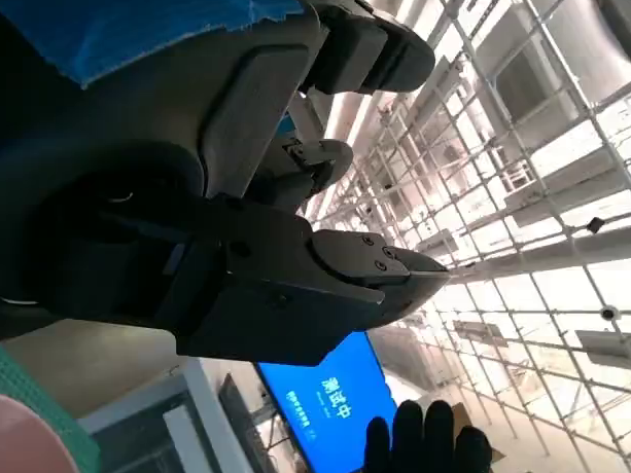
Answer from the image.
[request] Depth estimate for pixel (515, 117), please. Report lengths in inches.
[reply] around 105 in
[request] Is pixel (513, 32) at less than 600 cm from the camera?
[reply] yes
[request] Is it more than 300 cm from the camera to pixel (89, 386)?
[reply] no
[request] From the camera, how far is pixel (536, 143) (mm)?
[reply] around 2571 mm
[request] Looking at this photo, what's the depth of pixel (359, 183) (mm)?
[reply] around 4682 mm
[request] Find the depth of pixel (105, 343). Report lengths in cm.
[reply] around 198 cm
